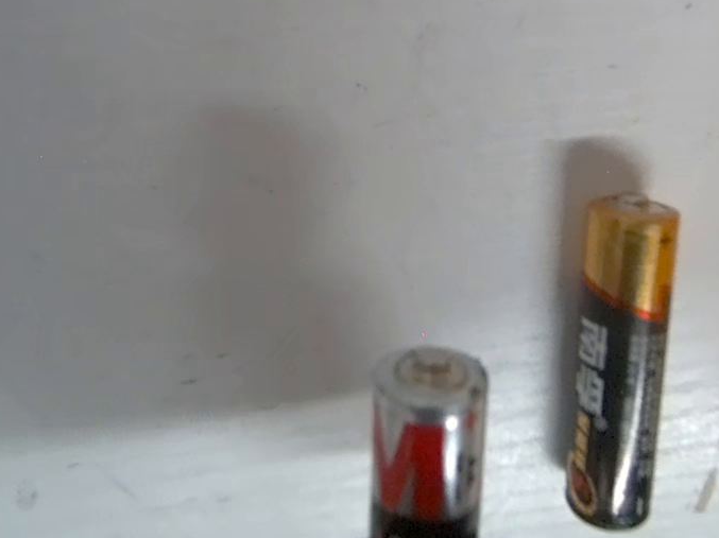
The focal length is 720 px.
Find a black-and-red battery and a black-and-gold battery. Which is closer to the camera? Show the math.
Black-and-red battery: pixel (426, 483), depth ~ 7.8 cm
Black-and-gold battery: pixel (622, 360), depth ~ 10.6 cm
Comparison: 7.8 < 10.6
Closer: black-and-red battery
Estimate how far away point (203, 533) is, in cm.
11.9
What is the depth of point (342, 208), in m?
0.111
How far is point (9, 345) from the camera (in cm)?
11.0
